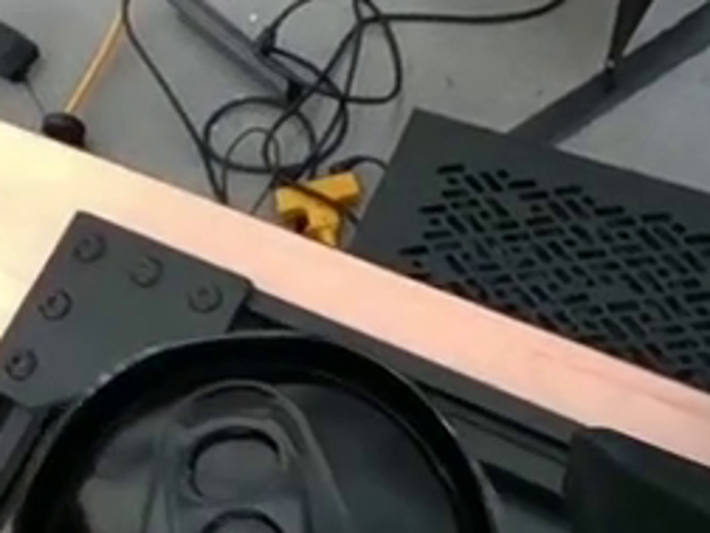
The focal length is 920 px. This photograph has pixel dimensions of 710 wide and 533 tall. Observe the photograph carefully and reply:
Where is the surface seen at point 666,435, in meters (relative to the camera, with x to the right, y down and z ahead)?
(0.078, 0.044, 0.252)

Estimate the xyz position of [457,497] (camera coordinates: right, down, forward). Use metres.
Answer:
(0.011, 0.026, 0.105)

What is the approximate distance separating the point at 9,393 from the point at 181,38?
3.902 feet

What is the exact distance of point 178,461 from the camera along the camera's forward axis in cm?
10.4

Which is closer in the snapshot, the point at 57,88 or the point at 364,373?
the point at 364,373

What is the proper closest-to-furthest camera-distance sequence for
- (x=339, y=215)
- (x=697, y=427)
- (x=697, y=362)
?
1. (x=697, y=427)
2. (x=697, y=362)
3. (x=339, y=215)

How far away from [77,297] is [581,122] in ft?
3.443

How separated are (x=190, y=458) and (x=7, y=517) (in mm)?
180

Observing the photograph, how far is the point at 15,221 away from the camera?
299 mm

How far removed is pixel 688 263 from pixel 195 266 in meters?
0.383

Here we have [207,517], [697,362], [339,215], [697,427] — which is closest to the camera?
[207,517]

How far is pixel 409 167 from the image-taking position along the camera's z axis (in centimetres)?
61.9

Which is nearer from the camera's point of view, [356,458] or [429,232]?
[356,458]

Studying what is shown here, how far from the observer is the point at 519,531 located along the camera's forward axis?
0.250m

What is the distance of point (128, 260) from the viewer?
270 millimetres

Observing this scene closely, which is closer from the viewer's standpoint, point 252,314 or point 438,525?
point 438,525

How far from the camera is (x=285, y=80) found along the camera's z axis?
4.296 ft

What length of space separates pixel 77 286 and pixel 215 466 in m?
0.180

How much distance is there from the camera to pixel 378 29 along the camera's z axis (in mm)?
1342

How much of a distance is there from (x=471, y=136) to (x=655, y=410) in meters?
0.384

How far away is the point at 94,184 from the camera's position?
0.999 feet

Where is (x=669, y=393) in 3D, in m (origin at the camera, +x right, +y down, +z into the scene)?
(0.081, 0.034, 0.260)

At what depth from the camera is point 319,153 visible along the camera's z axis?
125.3 cm
